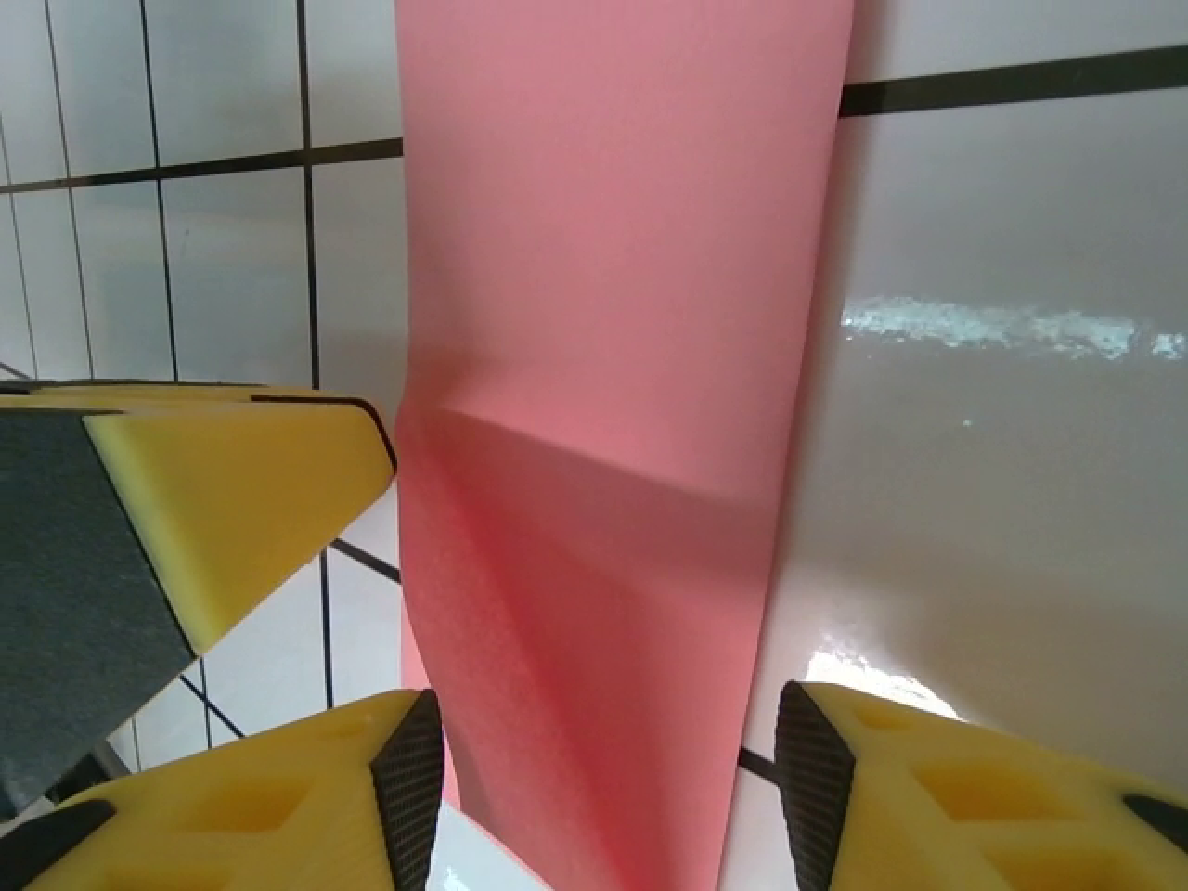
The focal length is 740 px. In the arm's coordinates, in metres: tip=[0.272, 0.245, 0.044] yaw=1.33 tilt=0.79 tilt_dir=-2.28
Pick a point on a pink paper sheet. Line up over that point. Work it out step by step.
Pink paper sheet: pixel (617, 167)
Going straight down, the gripper lands at: (745, 644)
Gap right in the image ≈ -0.023 m
Gap up in the image ≈ 0.077 m
Image right, in the arm's axes = (cos(yaw), sin(yaw)) = (cos(1.33), sin(1.33)) = (0.238, 0.971)
Image up, in the arm's axes = (-sin(yaw), cos(yaw)) = (-0.971, 0.238)
Move = gap right * image right + gap up * image up = -0.023 * (0.238, 0.971) + 0.077 * (-0.971, 0.238) = (-0.080, -0.004) m
New position = tip + move = (0.272, 0.245) + (-0.080, -0.004) = (0.192, 0.241) m
Length of the move = sqrt((-0.080)^2 + (-0.004)^2) = 0.080 m
Lined up already (within 0.02 m)? 0.080 >= 0.02, so no
